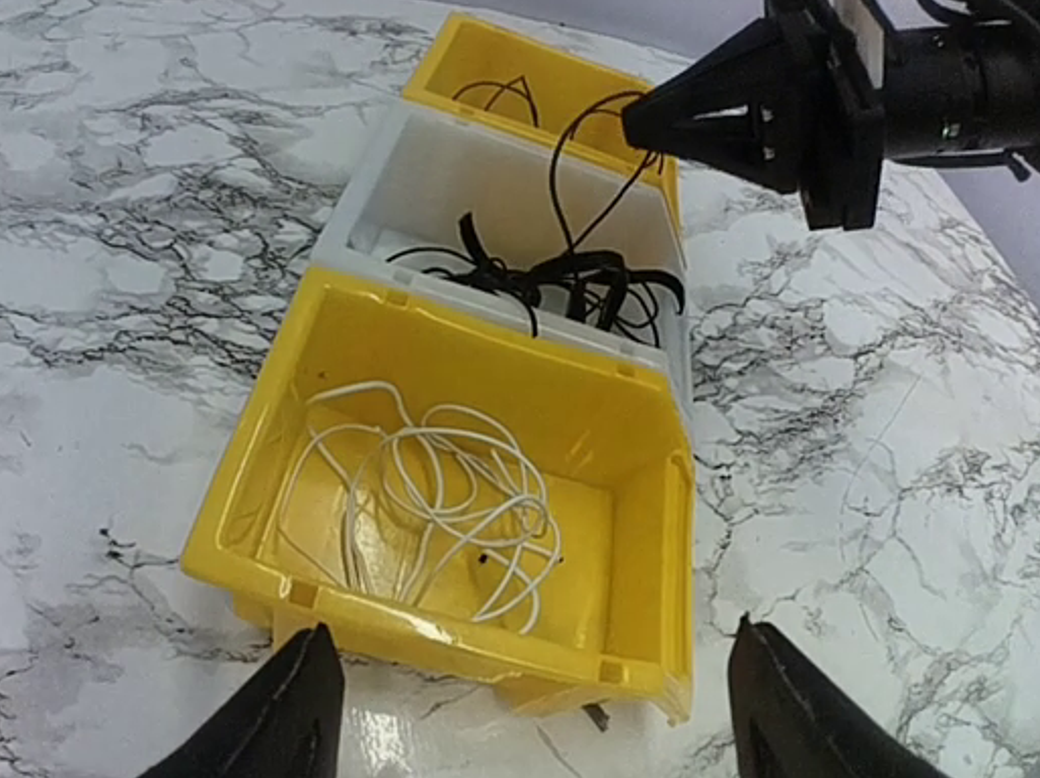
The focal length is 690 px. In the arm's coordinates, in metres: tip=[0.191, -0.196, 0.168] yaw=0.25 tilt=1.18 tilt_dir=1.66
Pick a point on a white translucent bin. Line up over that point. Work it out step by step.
White translucent bin: at (432, 169)
Spot straight below the gripper: (380, 740)
Gap right in the image: about -0.011 m, ignoring height (the point only appears right of the landing spot because of the viewpoint)
Gap up in the image: about 0.253 m
Image right, in the arm's axes = (cos(yaw), sin(yaw)) = (cos(0.25), sin(0.25)) = (0.969, 0.247)
Image up, in the arm's axes = (-sin(yaw), cos(yaw)) = (-0.247, 0.969)
Move = gap right * image right + gap up * image up = -0.011 * (0.969, 0.247) + 0.253 * (-0.247, 0.969) = (-0.073, 0.242) m
Target = tip + move = (0.191, -0.196) + (-0.073, 0.242) = (0.118, 0.046) m
Distance to move = sqrt((-0.073)^2 + 0.242^2) = 0.253 m
Lined up before the move (within 0.02 m)? 0.253 >= 0.02, so no
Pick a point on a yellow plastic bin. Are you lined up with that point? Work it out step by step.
Yellow plastic bin: at (595, 418)
Spot straight below the gripper: (380, 740)
Gap right in the image: about 0.066 m
Gap up in the image: about 0.121 m
Image right, in the arm's axes = (cos(yaw), sin(yaw)) = (cos(0.25), sin(0.25)) = (0.969, 0.247)
Image up, in the arm's axes = (-sin(yaw), cos(yaw)) = (-0.247, 0.969)
Move = gap right * image right + gap up * image up = 0.066 * (0.969, 0.247) + 0.121 * (-0.247, 0.969) = (0.034, 0.134) m
Target = tip + move = (0.191, -0.196) + (0.034, 0.134) = (0.225, -0.062) m
Distance to move = sqrt(0.034^2 + 0.134^2) = 0.138 m
Lined up (within 0.02 m)? 0.138 >= 0.02, so no
